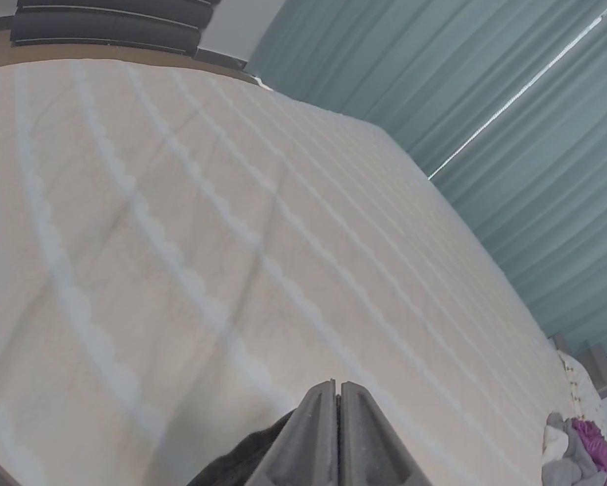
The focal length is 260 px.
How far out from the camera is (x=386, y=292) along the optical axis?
0.317 meters

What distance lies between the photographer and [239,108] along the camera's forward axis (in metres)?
0.412

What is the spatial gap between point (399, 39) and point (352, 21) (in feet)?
1.206

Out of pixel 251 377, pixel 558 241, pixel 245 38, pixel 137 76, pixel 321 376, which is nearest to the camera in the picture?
pixel 251 377

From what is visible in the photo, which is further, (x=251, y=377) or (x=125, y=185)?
(x=125, y=185)

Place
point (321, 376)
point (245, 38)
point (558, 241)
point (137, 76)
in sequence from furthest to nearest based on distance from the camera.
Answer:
point (245, 38)
point (558, 241)
point (137, 76)
point (321, 376)

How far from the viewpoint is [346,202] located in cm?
40.8

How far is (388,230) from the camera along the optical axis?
0.432 meters

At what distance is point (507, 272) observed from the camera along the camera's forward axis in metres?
1.197

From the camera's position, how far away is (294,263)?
261 millimetres

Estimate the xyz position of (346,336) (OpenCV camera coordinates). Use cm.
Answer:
(4.1, 9.1, 23.8)

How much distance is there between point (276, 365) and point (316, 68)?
1981 mm

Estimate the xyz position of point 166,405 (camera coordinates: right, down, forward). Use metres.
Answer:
(-0.085, 0.094, 0.128)

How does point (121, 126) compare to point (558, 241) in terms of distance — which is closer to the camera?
point (121, 126)

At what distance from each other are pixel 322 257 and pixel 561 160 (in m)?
1.487

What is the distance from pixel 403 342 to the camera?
0.906 ft

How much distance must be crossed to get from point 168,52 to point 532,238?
2.558 meters

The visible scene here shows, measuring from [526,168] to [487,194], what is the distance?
0.255 m

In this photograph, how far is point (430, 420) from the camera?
0.726 ft

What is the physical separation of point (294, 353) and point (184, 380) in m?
0.087

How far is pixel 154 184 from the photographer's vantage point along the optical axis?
22.4cm

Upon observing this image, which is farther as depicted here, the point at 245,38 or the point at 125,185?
the point at 245,38

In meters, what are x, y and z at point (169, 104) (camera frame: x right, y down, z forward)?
(-0.186, -0.188, 0.310)
